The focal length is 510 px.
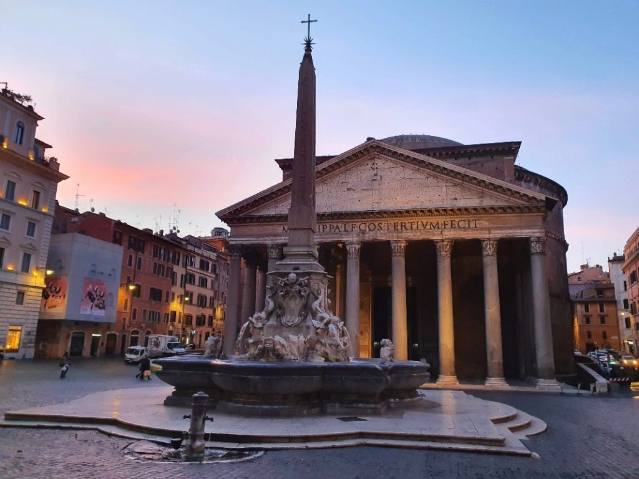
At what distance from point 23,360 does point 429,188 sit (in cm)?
2569

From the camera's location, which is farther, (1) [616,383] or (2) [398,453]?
(1) [616,383]

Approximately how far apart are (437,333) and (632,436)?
23066 millimetres

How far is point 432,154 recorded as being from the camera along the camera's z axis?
33.7m

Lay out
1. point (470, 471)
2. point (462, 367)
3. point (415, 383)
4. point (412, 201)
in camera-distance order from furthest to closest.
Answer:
point (462, 367) > point (412, 201) > point (415, 383) > point (470, 471)

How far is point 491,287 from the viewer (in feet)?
79.9

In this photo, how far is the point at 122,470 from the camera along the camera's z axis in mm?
5625

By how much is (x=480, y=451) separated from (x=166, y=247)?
4583 cm

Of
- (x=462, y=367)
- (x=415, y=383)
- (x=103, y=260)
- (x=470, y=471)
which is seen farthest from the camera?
(x=103, y=260)

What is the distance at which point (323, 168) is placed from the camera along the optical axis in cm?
2742

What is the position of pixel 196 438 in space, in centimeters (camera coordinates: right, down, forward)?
(-155, 251, 639)

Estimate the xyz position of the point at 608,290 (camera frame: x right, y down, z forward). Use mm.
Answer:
(39047, 6881, 68750)

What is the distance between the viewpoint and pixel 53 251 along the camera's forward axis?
117ft

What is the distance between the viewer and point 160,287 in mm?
48031

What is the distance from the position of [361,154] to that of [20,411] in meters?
21.3

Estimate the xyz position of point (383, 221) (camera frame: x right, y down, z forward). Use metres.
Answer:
(3.32, -0.95, 26.36)

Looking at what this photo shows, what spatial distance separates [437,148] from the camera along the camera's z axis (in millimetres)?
33812

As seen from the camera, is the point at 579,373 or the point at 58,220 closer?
the point at 579,373

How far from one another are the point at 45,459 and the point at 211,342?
6.05 meters

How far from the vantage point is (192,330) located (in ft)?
180

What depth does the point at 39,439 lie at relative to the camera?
23.6ft

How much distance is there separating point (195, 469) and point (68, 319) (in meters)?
32.4
